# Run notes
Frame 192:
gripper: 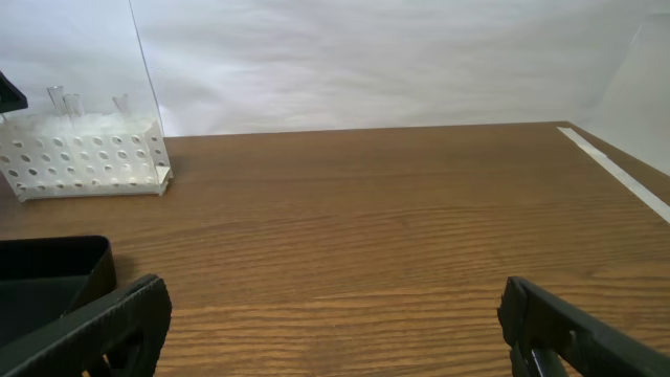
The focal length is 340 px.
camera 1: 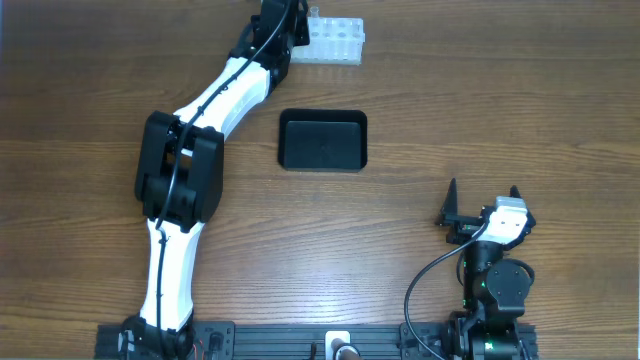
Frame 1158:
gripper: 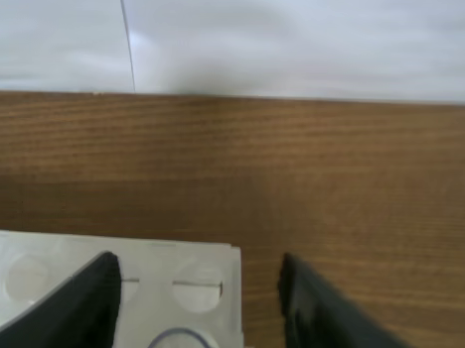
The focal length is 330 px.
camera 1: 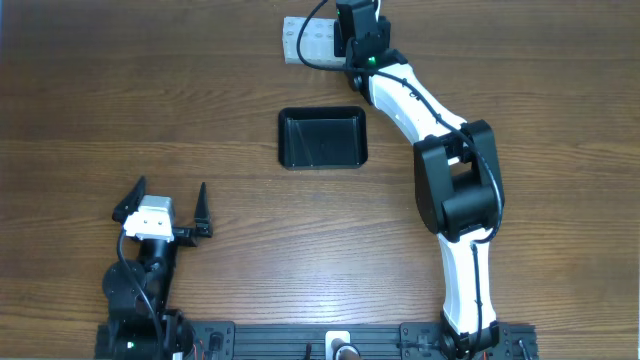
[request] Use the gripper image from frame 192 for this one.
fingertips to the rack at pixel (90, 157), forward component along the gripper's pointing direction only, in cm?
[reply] 27.8
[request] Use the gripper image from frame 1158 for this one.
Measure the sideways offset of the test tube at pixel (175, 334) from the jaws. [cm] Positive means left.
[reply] +0.9
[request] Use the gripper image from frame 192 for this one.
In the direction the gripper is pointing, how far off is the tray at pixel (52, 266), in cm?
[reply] 14.3
